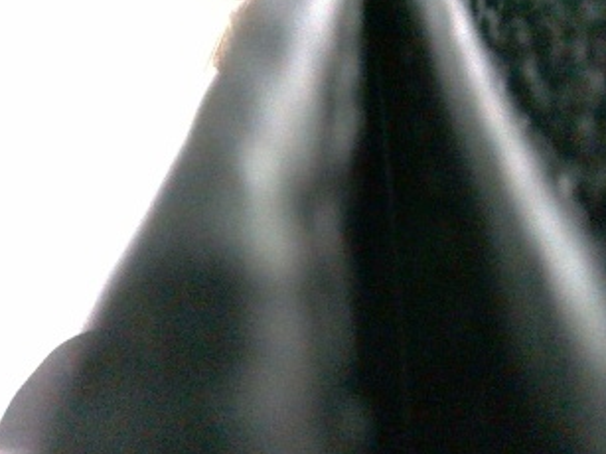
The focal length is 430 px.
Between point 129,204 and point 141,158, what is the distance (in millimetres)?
47

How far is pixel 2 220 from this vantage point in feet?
0.93

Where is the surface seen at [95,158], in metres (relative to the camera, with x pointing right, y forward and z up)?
(-0.151, 0.330, 0.050)

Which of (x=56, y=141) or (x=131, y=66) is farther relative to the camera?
(x=131, y=66)

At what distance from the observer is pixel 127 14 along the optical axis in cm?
47.9

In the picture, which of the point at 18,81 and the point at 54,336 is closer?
the point at 54,336

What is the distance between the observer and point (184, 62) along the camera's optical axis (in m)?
0.44

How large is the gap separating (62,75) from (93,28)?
9.1 centimetres

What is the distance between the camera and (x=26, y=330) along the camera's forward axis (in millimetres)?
240

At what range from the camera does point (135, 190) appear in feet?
1.04

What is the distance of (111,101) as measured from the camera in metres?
0.38

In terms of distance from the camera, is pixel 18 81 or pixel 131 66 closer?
pixel 18 81

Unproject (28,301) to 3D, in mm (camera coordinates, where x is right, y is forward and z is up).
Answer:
(-150, 251, -41)

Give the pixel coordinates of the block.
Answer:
(421, 239)

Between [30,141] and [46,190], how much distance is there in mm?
54

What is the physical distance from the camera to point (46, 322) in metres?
0.24

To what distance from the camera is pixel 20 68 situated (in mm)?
386

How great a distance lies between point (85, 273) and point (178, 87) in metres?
0.21
